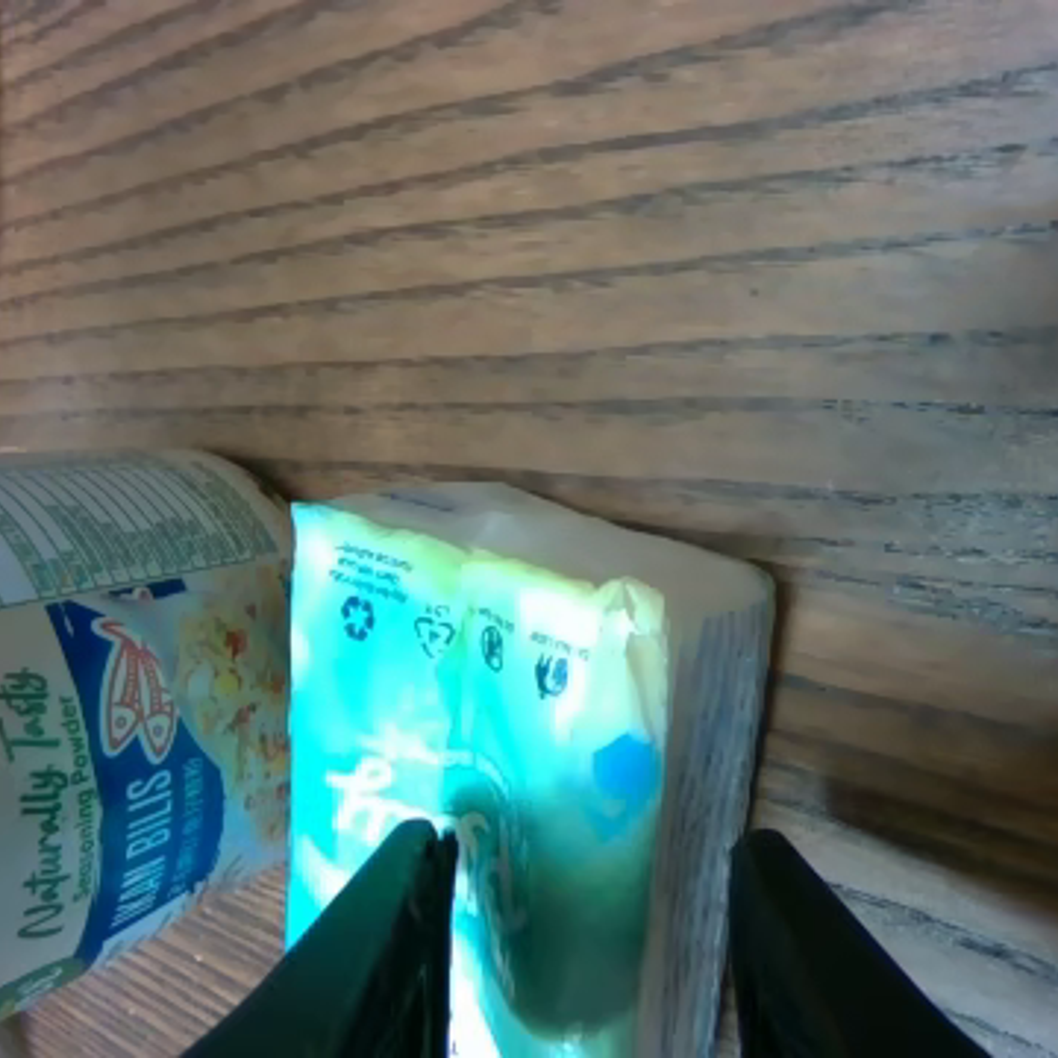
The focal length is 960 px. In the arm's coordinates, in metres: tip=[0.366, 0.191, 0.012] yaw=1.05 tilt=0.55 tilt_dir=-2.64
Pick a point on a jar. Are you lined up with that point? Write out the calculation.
Jar: at (10, 606)
Where the gripper would land: (615, 874)
Gap right in the picture ≈ -0.056 m
Gap up in the picture ≈ 0.025 m
Picture right, in the arm's axes = (cos(yaw), sin(yaw)) = (cos(1.05), sin(1.05)) = (0.498, 0.867)
Picture up, in the arm's axes = (-sin(yaw), cos(yaw)) = (-0.867, 0.498)
Move = gap right × picture right + gap up × picture up = -0.056 × (0.498, 0.867) + 0.025 × (-0.867, 0.498) = (-0.050, -0.036) m
Target = tip + move = (0.366, 0.191) + (-0.050, -0.036) = (0.316, 0.155) m
Length of the move = √((-0.050)² + (-0.036)²) = 0.062 m
Lined up (within 0.02 m)? 0.062 ≥ 0.02, so no
